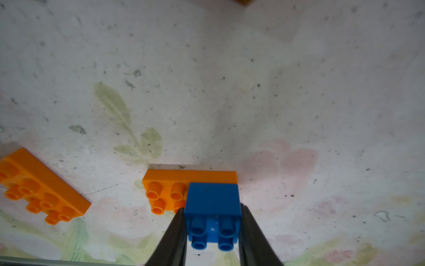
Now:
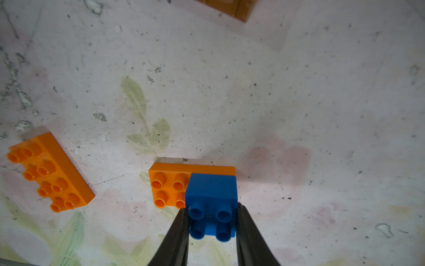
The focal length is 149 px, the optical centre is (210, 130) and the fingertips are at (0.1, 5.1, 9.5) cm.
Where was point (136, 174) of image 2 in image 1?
[130, 182]
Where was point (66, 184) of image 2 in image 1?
[56, 199]
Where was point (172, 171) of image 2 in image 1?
[168, 180]
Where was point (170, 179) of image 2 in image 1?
[167, 188]
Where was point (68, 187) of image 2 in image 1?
[59, 202]
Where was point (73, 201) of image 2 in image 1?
[67, 214]
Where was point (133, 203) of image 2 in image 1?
[132, 207]
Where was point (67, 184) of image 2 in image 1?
[57, 199]
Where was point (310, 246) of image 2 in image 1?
[309, 232]
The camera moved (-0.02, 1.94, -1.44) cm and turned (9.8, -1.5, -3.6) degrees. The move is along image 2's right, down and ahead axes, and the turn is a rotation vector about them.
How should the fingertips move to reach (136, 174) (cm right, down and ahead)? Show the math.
In image 1: (130, 182)
Lens distortion: small
Without the rotation = (130, 182) rotated by (-9.8, 1.5, 3.6) degrees = (125, 206)
Parallax in y = 206 − 174 = 32 px
Pixels from centre = 206 − 130 = 76 px
Depth = (focal length × move down − pixels from centre × move ahead) / parallax = (149 × 1.94 − 76 × (-1.44)) / 32 = (289.06 − (-109.44)) / 32 = 398.5 / 32 = 12.5 cm
Right of the camera ≈ -6.2 cm
Down from the camera ≈ 3.4 cm
Offset = (right, down, depth) − fingertips = (-6.2, 3.4, 12.5) − (0.1, 5.1, 9.5) = (-6.3, -1.7, 3.0) cm
If I closed now, would that point be between the fingertips? no
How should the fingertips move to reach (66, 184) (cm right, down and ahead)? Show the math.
In image 1: (56, 199)
Lens distortion: small
Without the rotation = (56, 199) rotated by (-9.8, 1.5, 3.6) degrees = (45, 219)
Parallax in y = 219 − 184 = 35 px
Pixels from centre = 219 − 130 = 89 px
Depth = (focal length × move down − pixels from centre × move ahead) / parallax = (149 × 1.94 − 89 × (-1.44)) / 35 = (289.06 − (-128.16)) / 35 = 417.22 / 35 = 11.9 cm
Right of the camera ≈ -11.5 cm
Down from the camera ≈ 4.1 cm
Offset = (right, down, depth) − fingertips = (-11.5, 4.1, 11.9) − (0.1, 5.1, 9.5) = (-11.6, -1.0, 2.4) cm
If I closed now, would that point be between the fingertips? no
